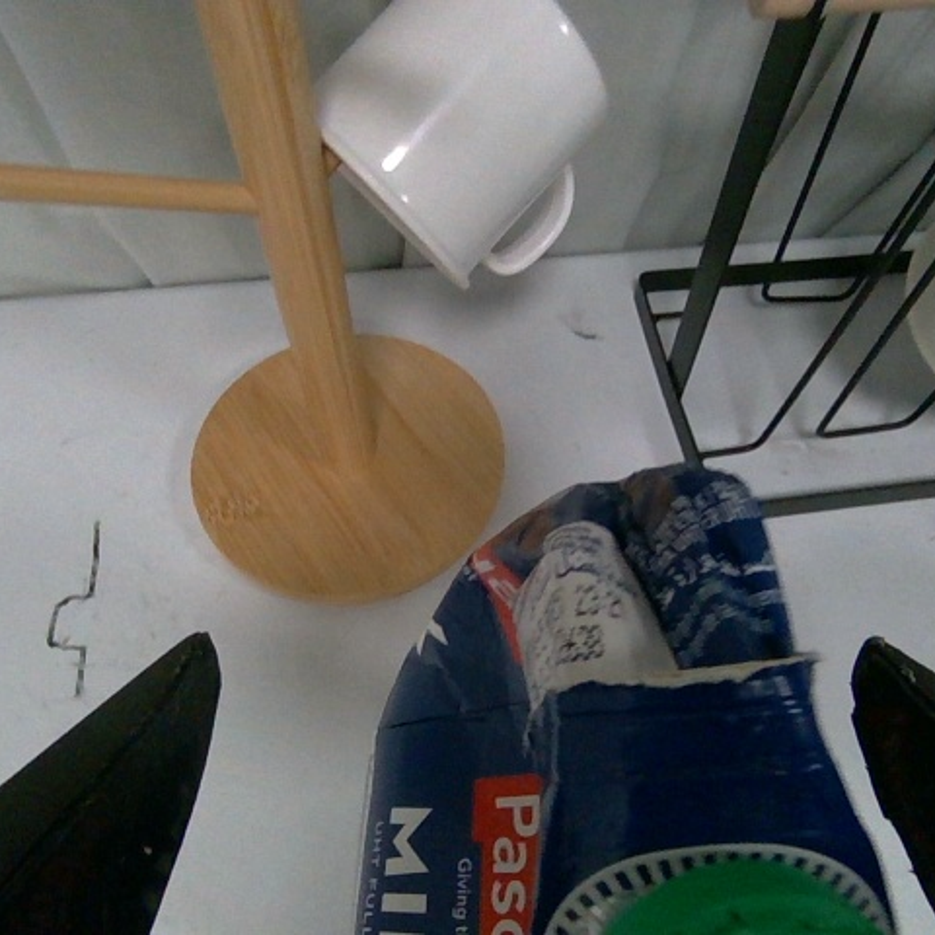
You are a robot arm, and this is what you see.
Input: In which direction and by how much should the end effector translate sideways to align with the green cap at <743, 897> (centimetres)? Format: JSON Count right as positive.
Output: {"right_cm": 1}
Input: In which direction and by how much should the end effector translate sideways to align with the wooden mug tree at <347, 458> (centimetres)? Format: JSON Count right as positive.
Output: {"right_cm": -5}
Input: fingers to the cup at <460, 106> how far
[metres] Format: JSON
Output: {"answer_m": 0.15}
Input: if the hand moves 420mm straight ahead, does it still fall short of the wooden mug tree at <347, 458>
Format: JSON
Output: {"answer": false}
